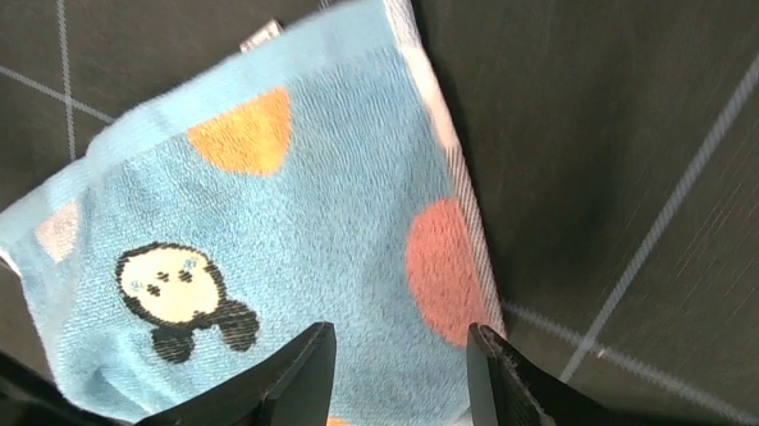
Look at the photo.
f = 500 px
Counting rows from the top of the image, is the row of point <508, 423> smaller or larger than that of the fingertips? Larger
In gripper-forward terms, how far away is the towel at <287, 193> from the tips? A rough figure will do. 4 centimeters
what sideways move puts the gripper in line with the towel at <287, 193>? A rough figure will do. Left by 4 centimeters
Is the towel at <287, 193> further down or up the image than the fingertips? Up
